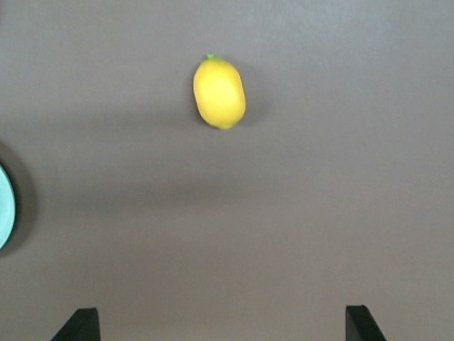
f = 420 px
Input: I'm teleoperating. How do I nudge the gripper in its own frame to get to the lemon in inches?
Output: left: 0.9 in / up: 4.1 in / forward: 13.4 in
